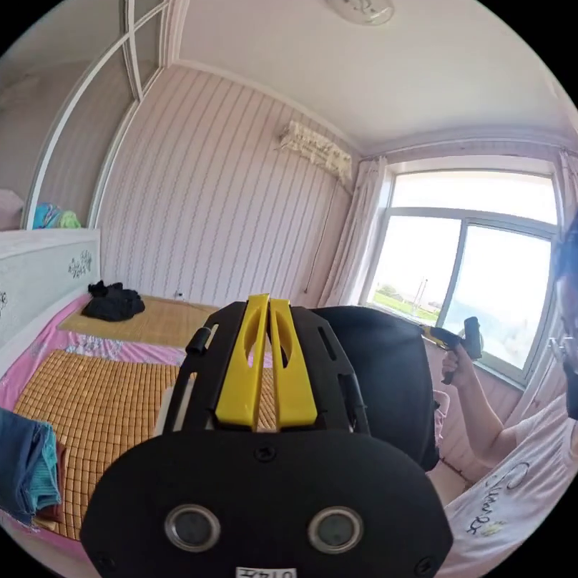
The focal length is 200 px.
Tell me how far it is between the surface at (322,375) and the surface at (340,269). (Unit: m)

2.53 metres

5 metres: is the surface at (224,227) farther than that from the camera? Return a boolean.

false

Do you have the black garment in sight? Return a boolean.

true

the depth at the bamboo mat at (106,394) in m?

0.51 metres

